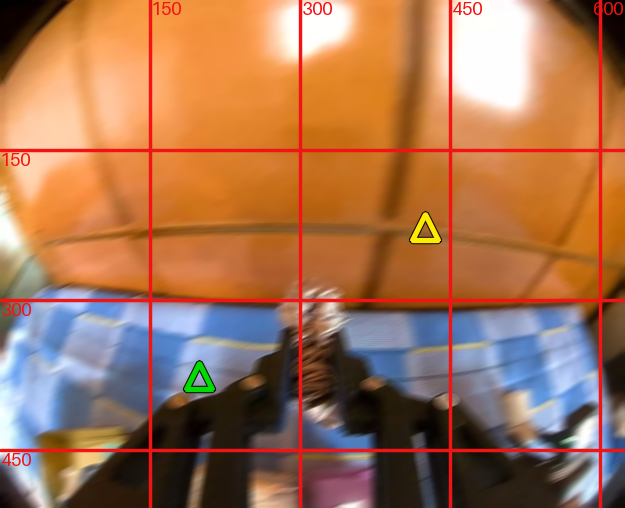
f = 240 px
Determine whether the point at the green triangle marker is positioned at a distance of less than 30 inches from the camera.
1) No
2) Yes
2
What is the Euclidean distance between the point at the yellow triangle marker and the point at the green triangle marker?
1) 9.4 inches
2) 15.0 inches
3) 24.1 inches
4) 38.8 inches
2
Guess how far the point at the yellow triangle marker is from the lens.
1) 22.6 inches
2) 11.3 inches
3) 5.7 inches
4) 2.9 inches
2
